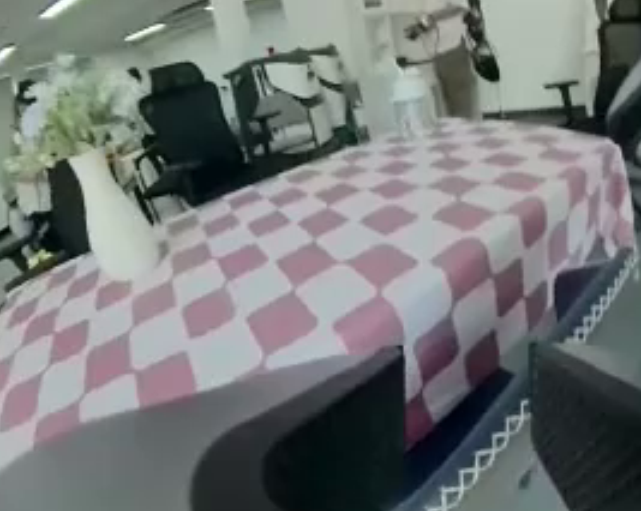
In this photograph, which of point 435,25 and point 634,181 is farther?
point 435,25

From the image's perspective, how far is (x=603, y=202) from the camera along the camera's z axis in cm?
55.7

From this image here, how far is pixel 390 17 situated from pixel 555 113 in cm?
193.1

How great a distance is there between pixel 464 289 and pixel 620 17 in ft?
6.494

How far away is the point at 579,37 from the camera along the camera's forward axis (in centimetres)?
235.5

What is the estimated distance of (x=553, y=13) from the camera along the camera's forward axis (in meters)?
2.380

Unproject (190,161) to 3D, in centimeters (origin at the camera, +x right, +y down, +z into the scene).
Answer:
(-67.9, -45.1, 190.9)

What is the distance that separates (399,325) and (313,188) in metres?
0.430

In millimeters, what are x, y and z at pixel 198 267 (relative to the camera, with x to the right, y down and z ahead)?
(-186, 21, 590)

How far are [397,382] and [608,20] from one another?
225.6 cm

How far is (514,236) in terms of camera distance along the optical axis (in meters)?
0.438

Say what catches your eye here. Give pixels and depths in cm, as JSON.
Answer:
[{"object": "chair", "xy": [195, 135], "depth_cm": 207.5}]

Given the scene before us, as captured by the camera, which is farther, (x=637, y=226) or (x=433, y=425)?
(x=637, y=226)

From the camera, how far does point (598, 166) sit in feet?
1.649

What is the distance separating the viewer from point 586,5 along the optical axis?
6.982 feet

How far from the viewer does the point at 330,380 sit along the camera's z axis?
0.272 feet

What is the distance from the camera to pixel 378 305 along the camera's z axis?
39.2 centimetres

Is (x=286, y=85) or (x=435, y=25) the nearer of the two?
(x=435, y=25)
